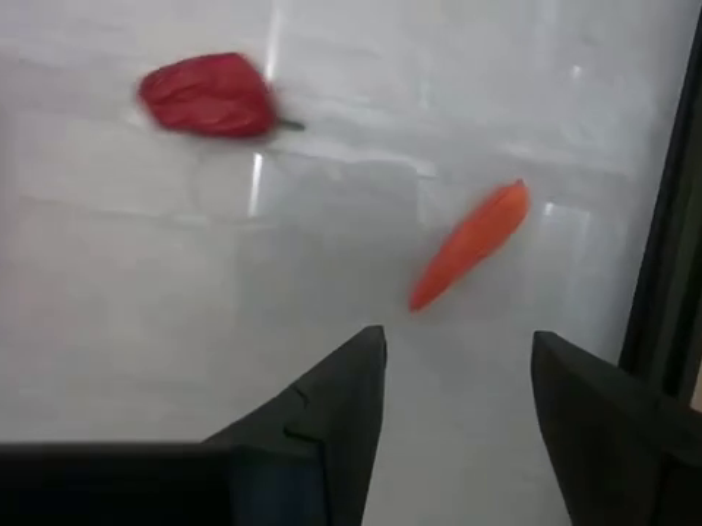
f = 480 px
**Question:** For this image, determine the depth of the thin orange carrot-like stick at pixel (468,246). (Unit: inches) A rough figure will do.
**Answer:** 6 in.

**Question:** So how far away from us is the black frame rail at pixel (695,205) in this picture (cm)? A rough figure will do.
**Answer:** 17 cm.

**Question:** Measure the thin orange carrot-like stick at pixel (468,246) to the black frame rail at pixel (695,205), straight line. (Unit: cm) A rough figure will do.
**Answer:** 8 cm.

